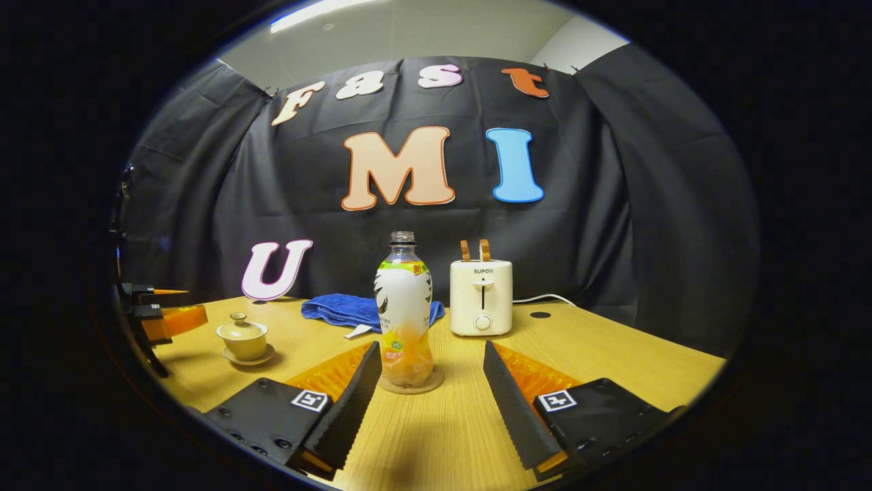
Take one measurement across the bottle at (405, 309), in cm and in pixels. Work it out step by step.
Real size ≈ 5.7 cm
Endpoints: (377, 309), (429, 309)
Size in the image = 429 - 377 = 52 px
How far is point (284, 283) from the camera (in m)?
0.673
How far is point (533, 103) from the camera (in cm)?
60.7
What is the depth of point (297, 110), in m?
0.654
